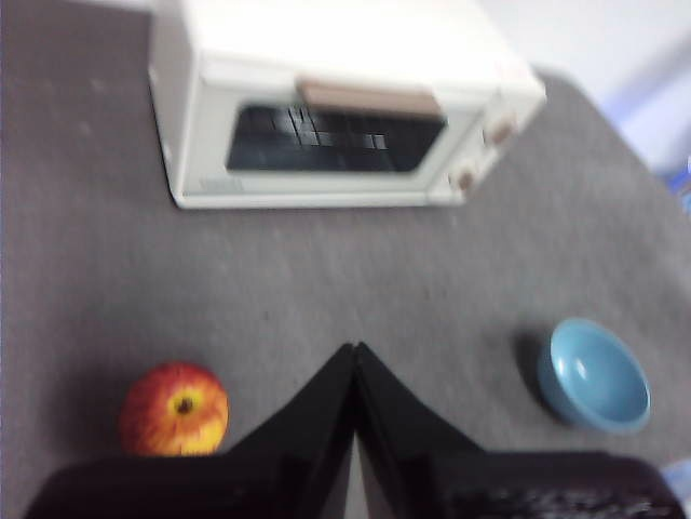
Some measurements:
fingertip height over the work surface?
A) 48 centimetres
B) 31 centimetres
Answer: B
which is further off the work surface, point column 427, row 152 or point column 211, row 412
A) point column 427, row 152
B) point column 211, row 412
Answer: A
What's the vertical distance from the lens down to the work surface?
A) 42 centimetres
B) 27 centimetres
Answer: A
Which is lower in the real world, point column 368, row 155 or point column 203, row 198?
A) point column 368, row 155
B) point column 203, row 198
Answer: B
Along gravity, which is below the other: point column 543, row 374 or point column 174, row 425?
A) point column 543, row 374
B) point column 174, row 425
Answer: A
